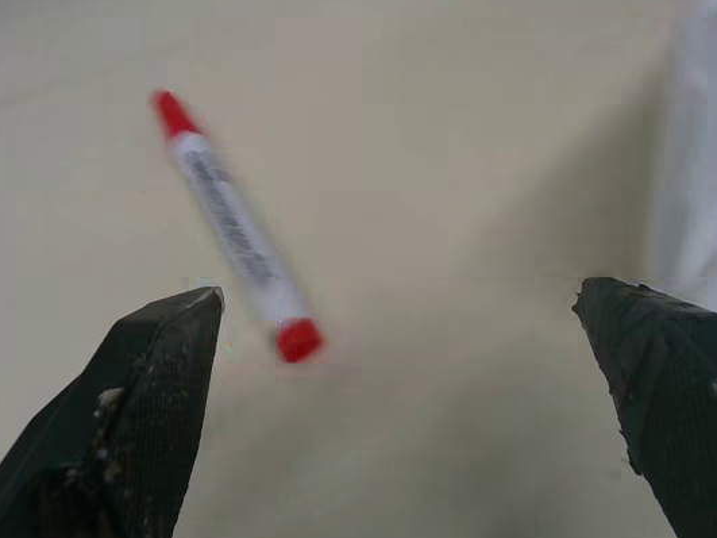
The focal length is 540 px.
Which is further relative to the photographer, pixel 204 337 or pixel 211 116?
pixel 211 116

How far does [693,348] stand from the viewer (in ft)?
0.227

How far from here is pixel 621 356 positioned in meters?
0.086

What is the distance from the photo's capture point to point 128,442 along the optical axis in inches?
2.54

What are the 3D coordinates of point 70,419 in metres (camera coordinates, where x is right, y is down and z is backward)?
(-0.033, 0.018, -0.062)

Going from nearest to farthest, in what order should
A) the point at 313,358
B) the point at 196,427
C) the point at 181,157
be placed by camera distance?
the point at 196,427, the point at 313,358, the point at 181,157

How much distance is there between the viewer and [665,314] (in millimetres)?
76

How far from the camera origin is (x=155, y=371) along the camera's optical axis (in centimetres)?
7.2

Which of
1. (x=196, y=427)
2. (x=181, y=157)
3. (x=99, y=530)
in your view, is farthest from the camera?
(x=181, y=157)

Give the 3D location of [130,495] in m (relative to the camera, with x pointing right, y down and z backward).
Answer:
(-0.028, 0.027, -0.065)

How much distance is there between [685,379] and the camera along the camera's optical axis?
70 mm

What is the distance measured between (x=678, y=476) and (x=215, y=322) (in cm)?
7.9

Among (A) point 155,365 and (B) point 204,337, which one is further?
(B) point 204,337

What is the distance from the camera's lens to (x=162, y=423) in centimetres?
7.4

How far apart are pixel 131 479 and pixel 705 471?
72 mm

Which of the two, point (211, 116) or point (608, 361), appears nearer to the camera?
point (608, 361)

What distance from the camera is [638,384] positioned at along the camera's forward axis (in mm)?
81

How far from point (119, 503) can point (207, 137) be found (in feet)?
0.571

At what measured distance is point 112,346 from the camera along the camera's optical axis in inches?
2.84

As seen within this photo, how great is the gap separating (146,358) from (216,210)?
11.9 centimetres

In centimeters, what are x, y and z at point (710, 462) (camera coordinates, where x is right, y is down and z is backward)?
(4.4, 2.4, -6.6)
